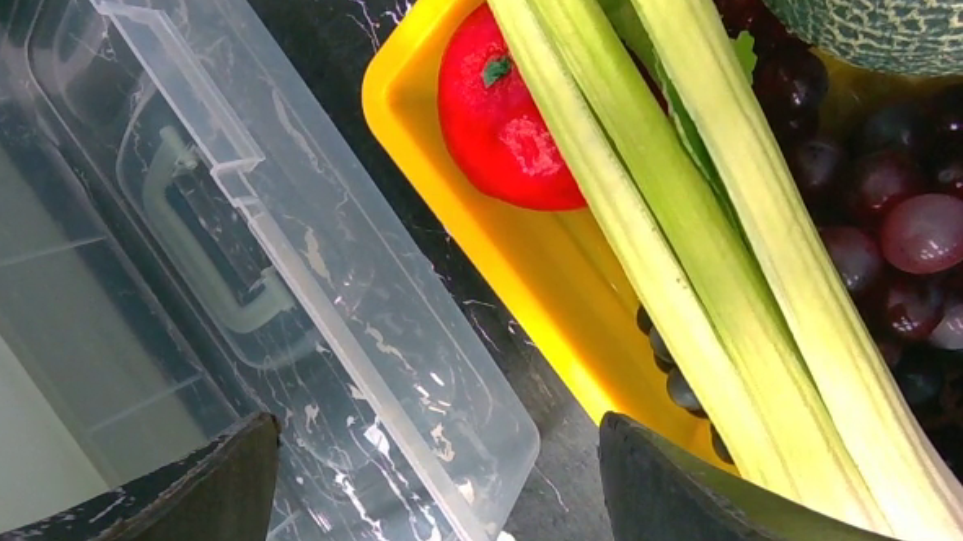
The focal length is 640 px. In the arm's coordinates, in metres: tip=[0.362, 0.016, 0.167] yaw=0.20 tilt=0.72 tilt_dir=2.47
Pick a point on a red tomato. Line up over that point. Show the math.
Red tomato: pixel (501, 145)
Going straight down, the gripper lands at: (594, 309)
Gap right in the picture ≈ -0.023 m
Gap up in the picture ≈ 0.061 m
Picture right, in the arm's axes = (cos(yaw), sin(yaw)) = (cos(0.20), sin(0.20)) = (0.980, 0.199)
Picture up, in the arm's axes = (-sin(yaw), cos(yaw)) = (-0.199, 0.980)
Move = gap right · picture right + gap up · picture up = -0.023 · (0.980, 0.199) + 0.061 · (-0.199, 0.980) = (-0.035, 0.055) m
New position = tip + move = (0.362, 0.016) + (-0.035, 0.055) = (0.327, 0.071) m
Distance to move = √((-0.035)² + 0.055²) = 0.065 m
Lined up to begin with (within 0.02 m)? 0.065 ≥ 0.02, so no
